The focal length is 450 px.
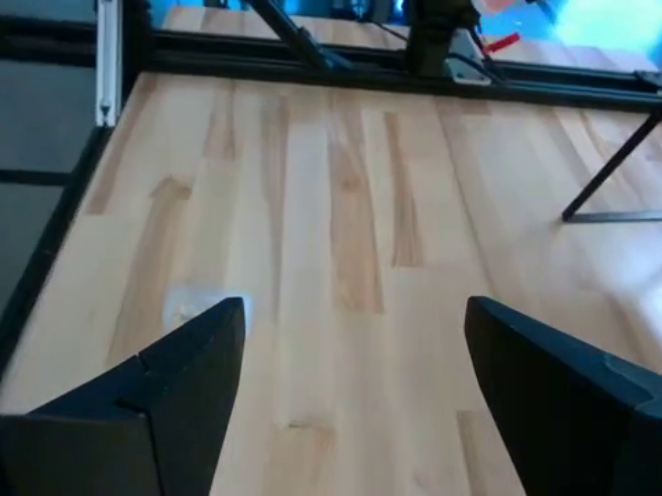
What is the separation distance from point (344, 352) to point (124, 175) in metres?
0.272

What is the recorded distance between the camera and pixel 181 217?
1.330ft

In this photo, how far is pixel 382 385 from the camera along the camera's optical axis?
1.081 ft

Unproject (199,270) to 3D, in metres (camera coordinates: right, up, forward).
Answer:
(-0.110, -0.019, 0.372)

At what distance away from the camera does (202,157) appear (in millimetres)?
457

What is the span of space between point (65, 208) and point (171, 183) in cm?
9.5

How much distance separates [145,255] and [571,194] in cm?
43.9

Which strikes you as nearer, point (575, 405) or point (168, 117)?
point (575, 405)

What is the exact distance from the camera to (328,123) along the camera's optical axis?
51.8 centimetres

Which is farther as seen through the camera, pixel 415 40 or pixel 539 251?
pixel 415 40

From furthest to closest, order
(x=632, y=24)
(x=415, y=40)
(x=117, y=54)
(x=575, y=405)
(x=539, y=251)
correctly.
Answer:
(x=632, y=24) > (x=415, y=40) > (x=117, y=54) > (x=539, y=251) > (x=575, y=405)

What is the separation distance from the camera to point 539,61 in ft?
2.173

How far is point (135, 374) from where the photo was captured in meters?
0.066

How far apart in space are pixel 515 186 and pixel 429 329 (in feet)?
0.710

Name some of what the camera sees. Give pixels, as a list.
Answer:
- clear vial (192, 306)

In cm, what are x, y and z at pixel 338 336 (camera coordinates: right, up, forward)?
(0.6, -6.9, 35.0)

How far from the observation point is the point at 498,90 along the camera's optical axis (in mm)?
580

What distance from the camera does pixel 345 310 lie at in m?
0.366
